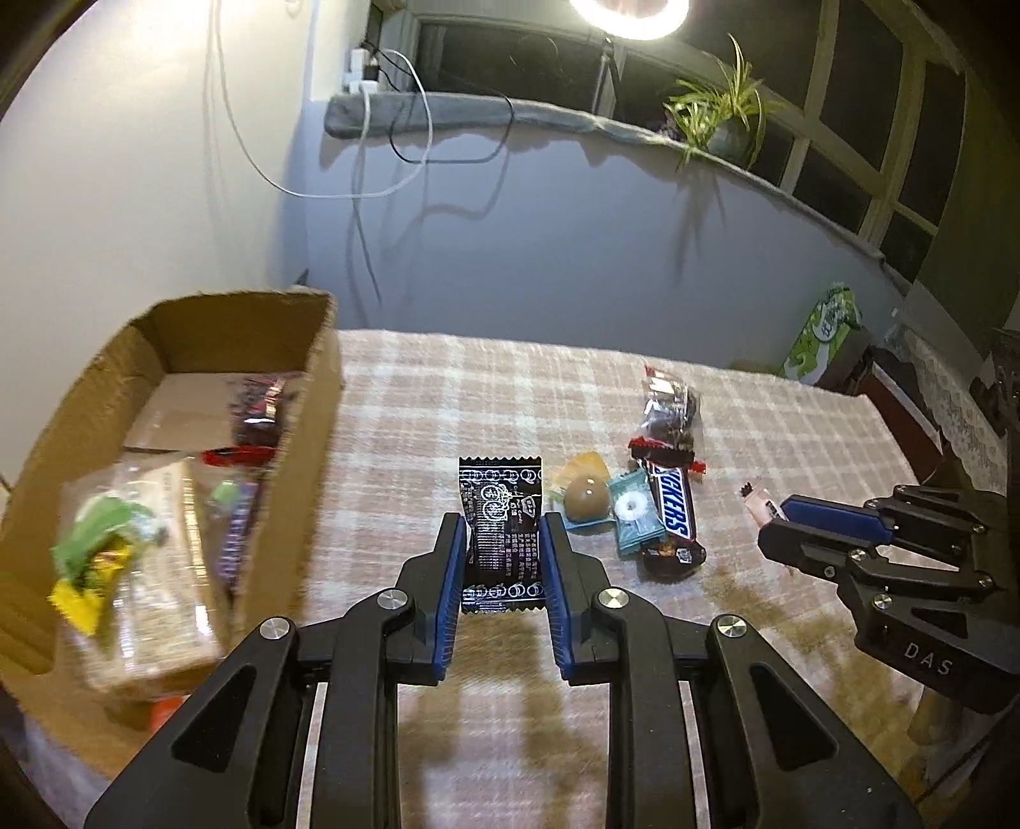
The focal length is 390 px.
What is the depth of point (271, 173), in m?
0.402
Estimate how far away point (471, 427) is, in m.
0.238
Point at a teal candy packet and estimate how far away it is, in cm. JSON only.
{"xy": [635, 514], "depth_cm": 19.4}
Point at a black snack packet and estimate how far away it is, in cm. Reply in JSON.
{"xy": [502, 536], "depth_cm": 12.0}
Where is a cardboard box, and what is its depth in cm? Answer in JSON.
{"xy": [313, 409], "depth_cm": 16.9}
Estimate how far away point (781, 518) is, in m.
0.132
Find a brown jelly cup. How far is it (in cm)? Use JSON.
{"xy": [587, 498], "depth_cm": 19.5}
